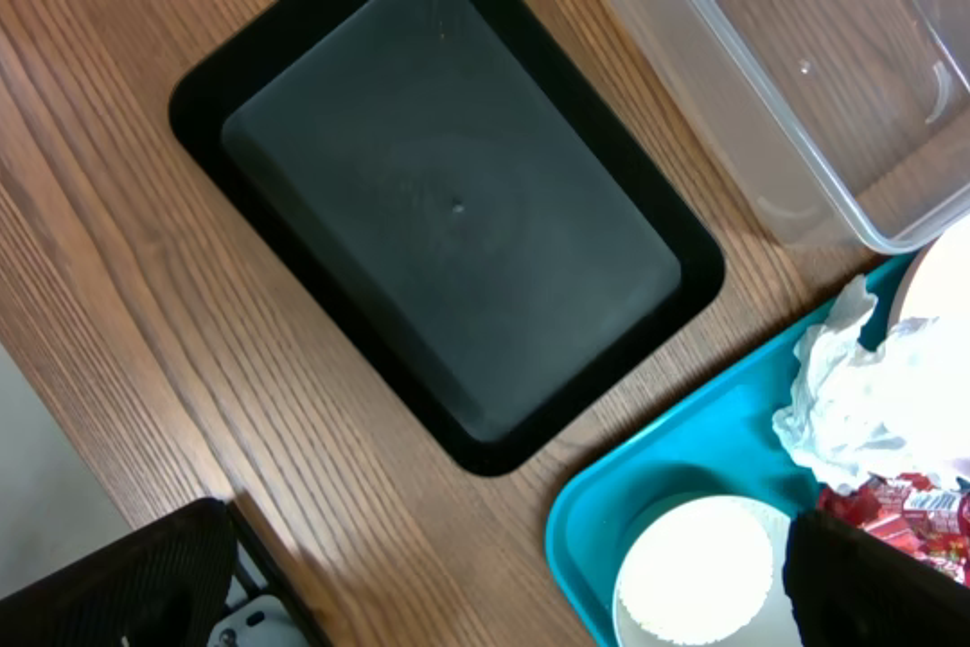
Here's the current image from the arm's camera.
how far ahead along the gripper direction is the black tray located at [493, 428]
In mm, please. I'd say 220 millimetres.
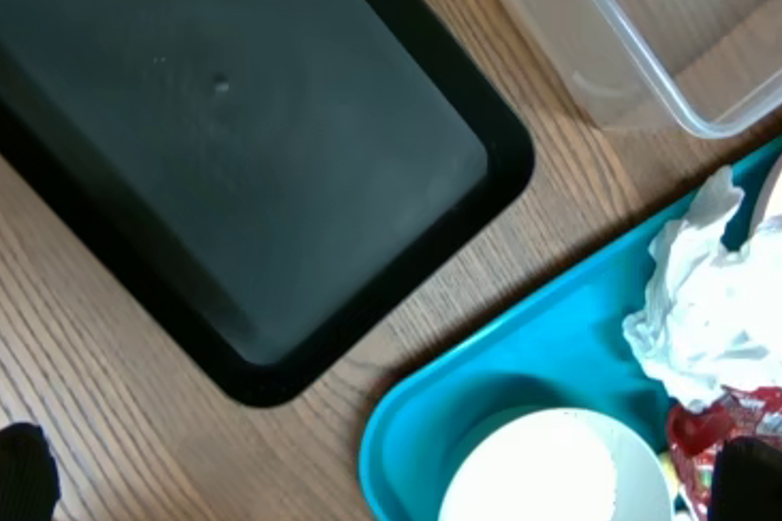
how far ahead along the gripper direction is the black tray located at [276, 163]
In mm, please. I'd say 255 millimetres.
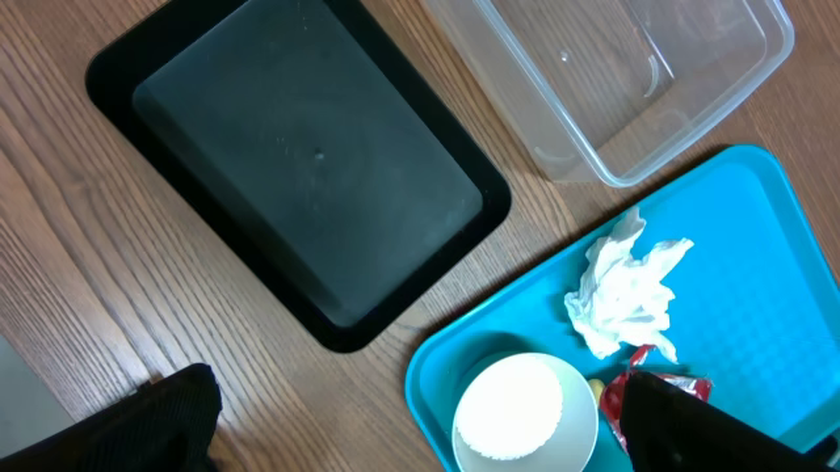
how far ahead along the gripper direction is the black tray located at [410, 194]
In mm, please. I'd say 266 millimetres.
